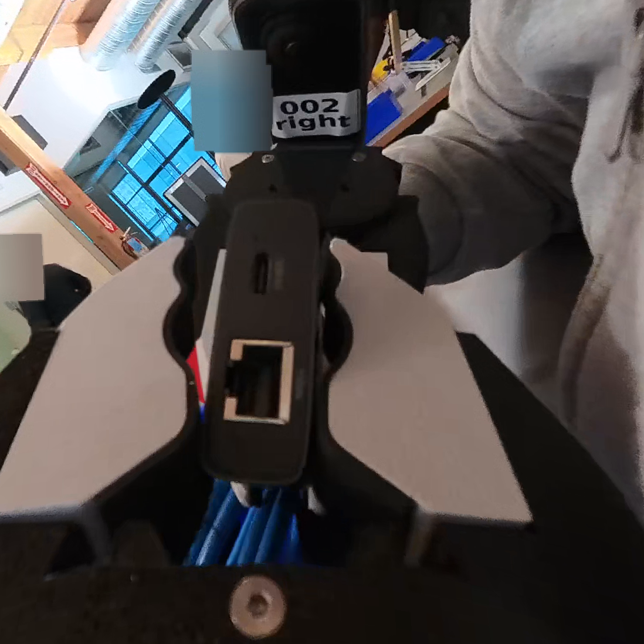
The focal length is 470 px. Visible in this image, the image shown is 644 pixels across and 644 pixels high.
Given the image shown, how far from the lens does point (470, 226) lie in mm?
278

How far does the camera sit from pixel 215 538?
0.216 metres

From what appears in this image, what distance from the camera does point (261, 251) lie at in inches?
3.51

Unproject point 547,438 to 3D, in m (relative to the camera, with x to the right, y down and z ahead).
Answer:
(0.033, 0.017, 0.081)

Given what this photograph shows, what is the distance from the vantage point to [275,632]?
5.1cm

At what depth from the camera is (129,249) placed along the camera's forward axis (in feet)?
12.094

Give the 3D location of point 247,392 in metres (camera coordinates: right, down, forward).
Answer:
(-0.014, 0.012, 0.083)

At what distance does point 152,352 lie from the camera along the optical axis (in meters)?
0.084

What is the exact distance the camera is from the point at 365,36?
0.151 m

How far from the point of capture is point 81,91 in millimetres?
4383

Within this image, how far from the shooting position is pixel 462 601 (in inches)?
2.20

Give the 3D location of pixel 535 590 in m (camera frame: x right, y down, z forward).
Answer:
(0.023, 0.030, 0.062)
